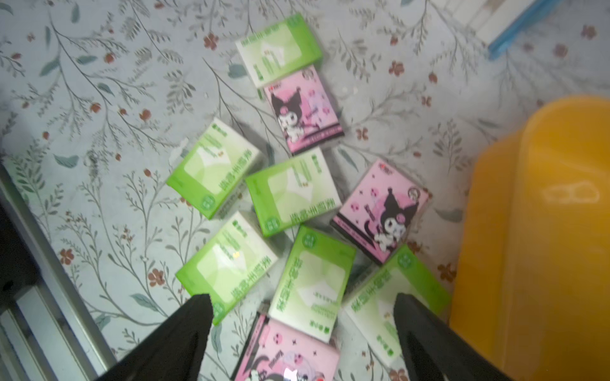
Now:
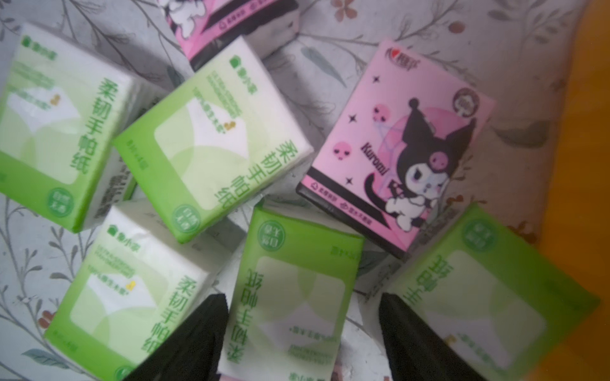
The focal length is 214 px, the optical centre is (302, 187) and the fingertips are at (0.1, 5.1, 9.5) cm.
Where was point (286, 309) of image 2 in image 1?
[313, 281]
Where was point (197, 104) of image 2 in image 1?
[292, 171]
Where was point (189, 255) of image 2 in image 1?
[268, 245]
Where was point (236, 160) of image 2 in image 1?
[304, 201]
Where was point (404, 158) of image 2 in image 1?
[384, 215]
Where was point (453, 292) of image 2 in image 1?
[391, 290]
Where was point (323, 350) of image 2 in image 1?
[330, 309]
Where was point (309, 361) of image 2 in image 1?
[321, 314]
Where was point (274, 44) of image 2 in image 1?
[328, 146]
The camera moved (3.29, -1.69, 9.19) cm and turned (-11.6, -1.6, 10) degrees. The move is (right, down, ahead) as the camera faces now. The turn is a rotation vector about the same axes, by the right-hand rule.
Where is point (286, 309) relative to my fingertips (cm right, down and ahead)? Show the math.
Match in image 1: (313, 281)
Lens distortion: small
With the camera's turn undone = (313, 281) rotated by (11.6, 1.6, -10) degrees = (330, 230)
Parallax in y = 230 − 309 = -79 px
Pixels from centre = 230 − 187 = 43 px
Depth = (focal length × move down − pixels from centre × move ahead) / parallax = (214 × (-1.69) − 43 × 9.19) / (-79) = (-361.66 − 395.17) / (-79) = -756.83 / (-79) = 9.6 cm
Right of the camera ≈ -0.7 cm
Down from the camera ≈ 5.1 cm
Offset = (right, down, depth) − fingertips = (-0.7, 5.1, 9.6) − (0.1, 5.1, 9.5) = (-0.8, 0.0, 0.1) cm
Between the fingers? yes
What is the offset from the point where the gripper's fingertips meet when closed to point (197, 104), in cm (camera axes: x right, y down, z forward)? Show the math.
Match in image 1: (292, 171)
Lens distortion: small
With the camera's turn undone = (292, 171) rotated by (11.6, 1.6, -10) degrees = (291, 128)
Parallax in x = 291 − 197 = 94 px
Pixels from centre = 291 − 302 = -11 px
Depth = (focal length × move right − pixels from centre × move ahead) / parallax = (214 × 3.29 − (-11) × 9.19) / 94 = (704.06 − (-101.09)) / 94 = 805.15 / 94 = 8.6 cm
Right of the camera ≈ -4.2 cm
Down from the camera ≈ -3.1 cm
Offset = (right, down, depth) − fingertips = (-4.2, -3.1, 8.6) − (0.1, 5.1, 9.5) = (-4.3, -8.2, -0.9) cm
Between the fingers? no
